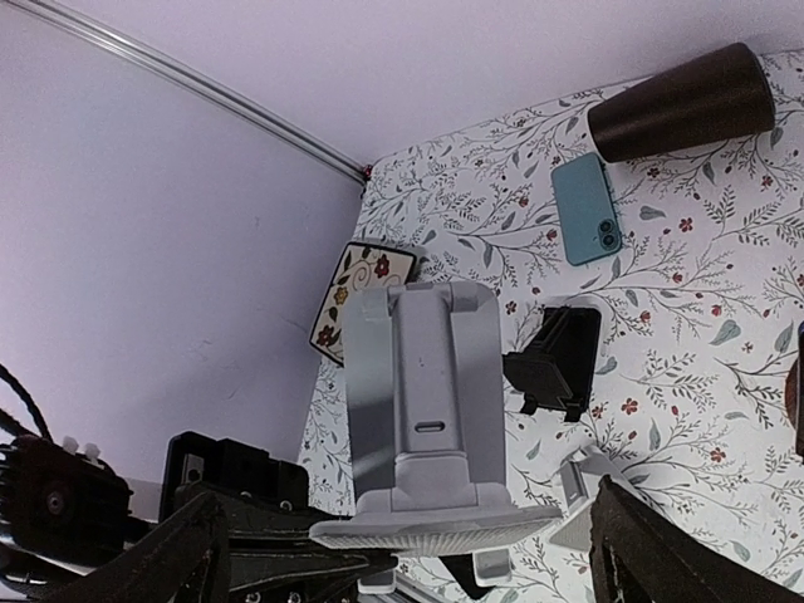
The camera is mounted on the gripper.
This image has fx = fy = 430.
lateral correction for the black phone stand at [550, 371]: right
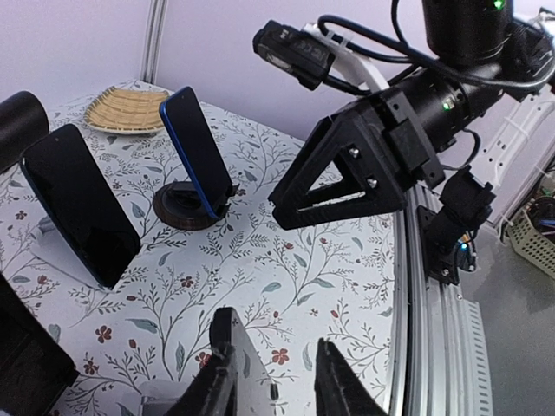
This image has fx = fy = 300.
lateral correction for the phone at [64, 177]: left
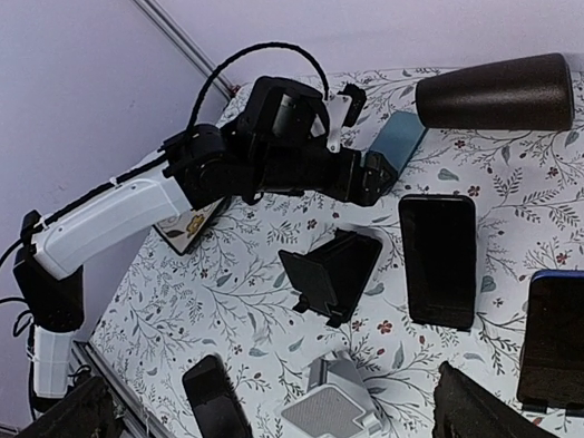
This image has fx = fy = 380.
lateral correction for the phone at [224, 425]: left
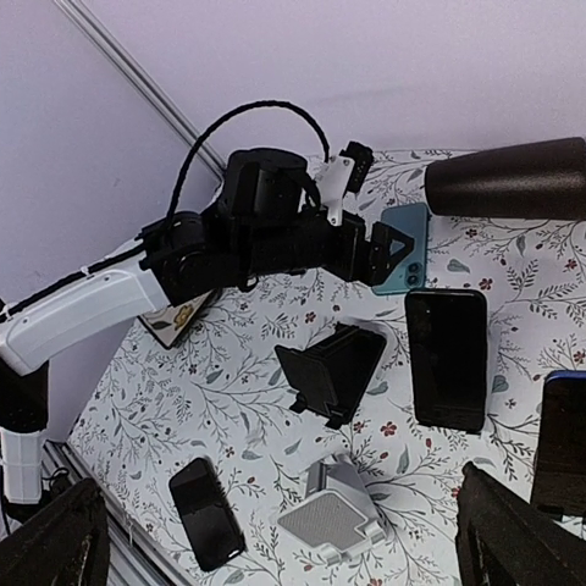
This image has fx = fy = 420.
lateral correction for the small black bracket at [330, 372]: right
